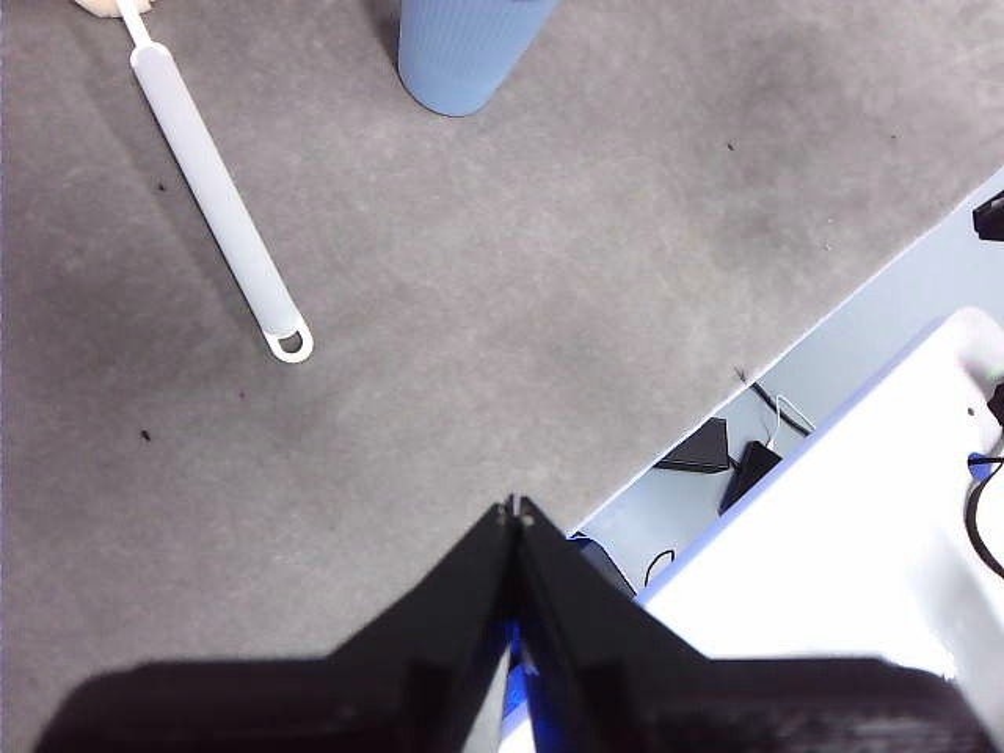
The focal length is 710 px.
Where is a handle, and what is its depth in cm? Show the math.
Position in the image: (176, 110)
Endpoints: (142, 44), (299, 360)
Span in the image = √((299 − 142)² + (360 − 44)²) = 353 px
Real span ≈ 16.8 cm
Depth = focal length × real span ÷ span in the image = 710 × 16.8 ÷ 353 = 33.8 cm
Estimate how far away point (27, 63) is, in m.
0.344
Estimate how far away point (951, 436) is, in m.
0.457
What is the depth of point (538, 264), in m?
0.405
